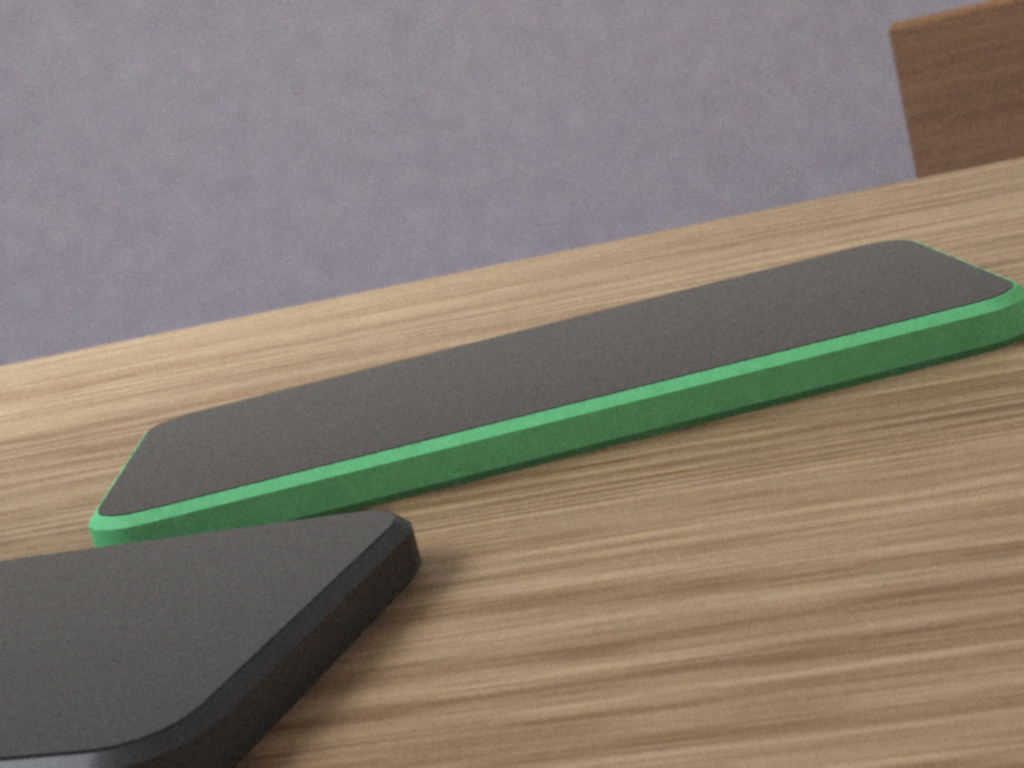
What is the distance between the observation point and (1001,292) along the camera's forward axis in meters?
0.268

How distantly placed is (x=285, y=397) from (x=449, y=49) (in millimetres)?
3671

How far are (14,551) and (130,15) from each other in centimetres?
351.8

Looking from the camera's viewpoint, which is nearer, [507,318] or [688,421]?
[688,421]

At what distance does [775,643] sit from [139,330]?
3643mm

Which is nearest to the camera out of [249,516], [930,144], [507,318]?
[249,516]

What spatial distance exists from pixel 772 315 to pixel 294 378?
0.135m

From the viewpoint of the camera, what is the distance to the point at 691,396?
0.867ft

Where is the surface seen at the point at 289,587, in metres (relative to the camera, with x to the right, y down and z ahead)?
(-0.027, 0.025, 0.208)

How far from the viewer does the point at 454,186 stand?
395.5 centimetres

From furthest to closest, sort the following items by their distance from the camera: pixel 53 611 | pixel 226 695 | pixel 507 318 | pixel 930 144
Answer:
pixel 930 144 → pixel 507 318 → pixel 53 611 → pixel 226 695

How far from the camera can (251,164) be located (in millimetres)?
3772

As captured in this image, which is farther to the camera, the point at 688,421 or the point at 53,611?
the point at 688,421

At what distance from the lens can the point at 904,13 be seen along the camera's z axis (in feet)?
14.295

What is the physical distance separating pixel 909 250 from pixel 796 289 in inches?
1.02

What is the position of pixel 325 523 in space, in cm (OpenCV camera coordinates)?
(-2.5, 1.9, 23.2)

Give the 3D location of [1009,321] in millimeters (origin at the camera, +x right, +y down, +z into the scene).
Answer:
(77, -10, 266)

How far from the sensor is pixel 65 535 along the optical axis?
0.296 m

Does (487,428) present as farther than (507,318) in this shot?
No

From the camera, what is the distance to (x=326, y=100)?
3.819 metres

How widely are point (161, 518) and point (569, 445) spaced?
0.064m

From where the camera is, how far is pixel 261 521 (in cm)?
26.4

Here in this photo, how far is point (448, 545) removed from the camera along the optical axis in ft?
0.778
